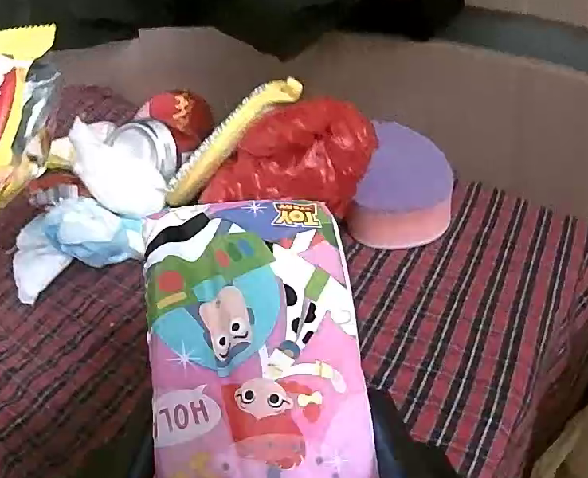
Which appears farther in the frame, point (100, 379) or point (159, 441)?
point (100, 379)

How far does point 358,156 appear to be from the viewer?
0.786ft

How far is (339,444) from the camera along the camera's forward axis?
92 millimetres

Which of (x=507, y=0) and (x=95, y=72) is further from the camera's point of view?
(x=95, y=72)

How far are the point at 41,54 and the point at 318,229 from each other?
145 mm

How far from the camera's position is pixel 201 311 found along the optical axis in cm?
10.7

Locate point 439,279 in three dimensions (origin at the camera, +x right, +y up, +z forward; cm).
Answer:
(7.7, -2.0, 25.1)

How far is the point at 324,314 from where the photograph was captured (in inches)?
4.31

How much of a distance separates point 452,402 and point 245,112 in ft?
0.599

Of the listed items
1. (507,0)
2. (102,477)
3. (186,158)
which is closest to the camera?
(102,477)

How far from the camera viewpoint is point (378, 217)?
26.3 cm

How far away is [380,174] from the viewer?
281mm

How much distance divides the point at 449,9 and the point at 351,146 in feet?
0.362

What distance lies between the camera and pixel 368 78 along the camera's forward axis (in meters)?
0.325

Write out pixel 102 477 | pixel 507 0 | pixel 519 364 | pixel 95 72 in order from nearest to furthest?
pixel 102 477 < pixel 519 364 < pixel 507 0 < pixel 95 72

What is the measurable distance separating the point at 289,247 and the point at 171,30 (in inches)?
14.40

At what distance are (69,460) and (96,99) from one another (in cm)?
42.4

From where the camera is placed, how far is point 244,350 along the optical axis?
0.102 m

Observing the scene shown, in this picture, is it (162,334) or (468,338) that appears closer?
(162,334)

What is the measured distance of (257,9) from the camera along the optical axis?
262 mm

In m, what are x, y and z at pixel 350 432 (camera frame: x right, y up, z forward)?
(0.012, -0.039, 0.094)

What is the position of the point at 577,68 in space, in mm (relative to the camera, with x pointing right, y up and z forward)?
(162, 100, 234)
